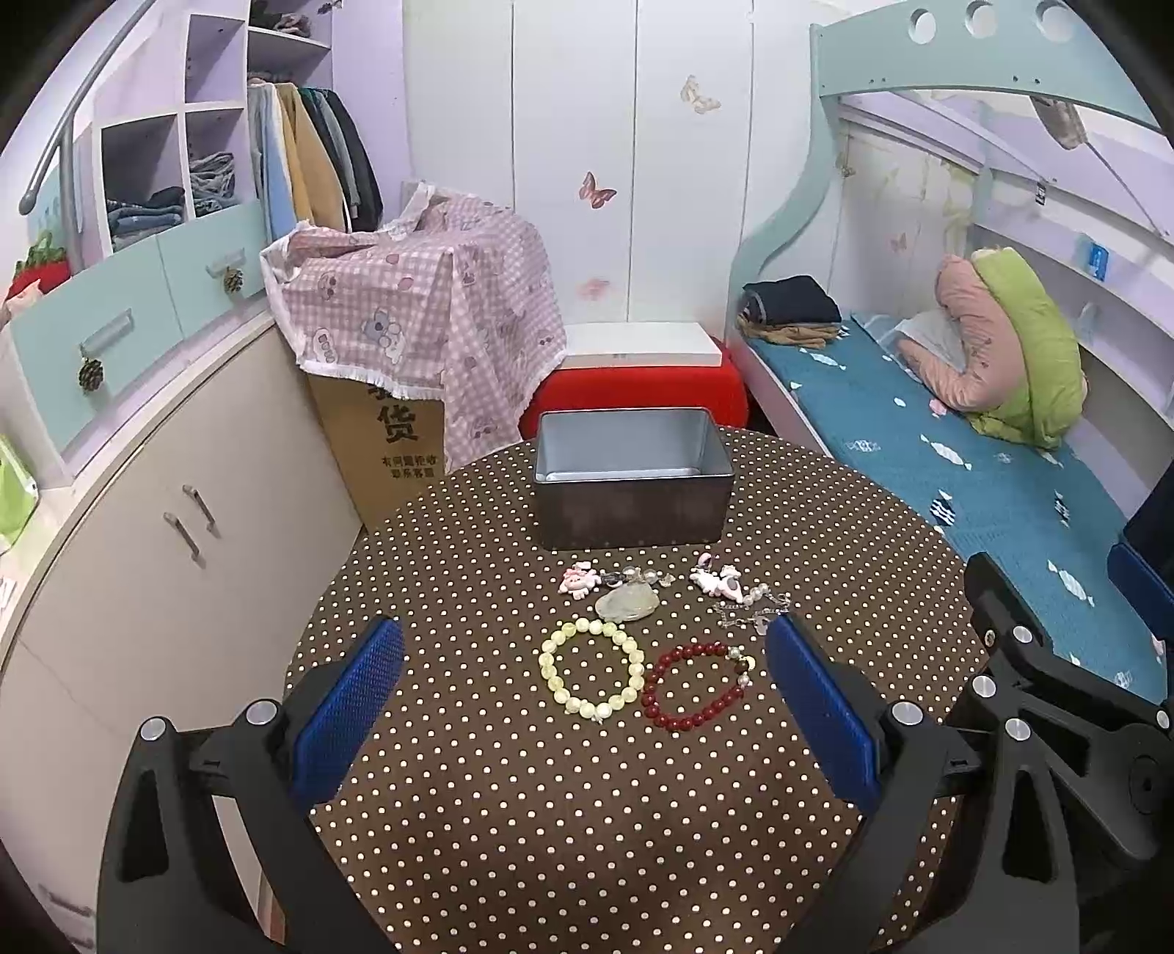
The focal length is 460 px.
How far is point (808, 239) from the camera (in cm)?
138.2
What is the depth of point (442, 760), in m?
0.23
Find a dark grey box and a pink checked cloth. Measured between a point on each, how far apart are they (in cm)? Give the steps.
Dark grey box: at (658, 494), depth ≈ 32.6 cm
Pink checked cloth: at (446, 310), depth ≈ 81.8 cm
Difference in the image plane ≈ 49.2 cm
Depth difference = 81.8 − 32.6 = 49.2 cm
Total distance = √(difference in the image plane² + depth difference²) = √(49.2² + 49.2²) = 69.6 cm
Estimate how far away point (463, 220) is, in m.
1.11
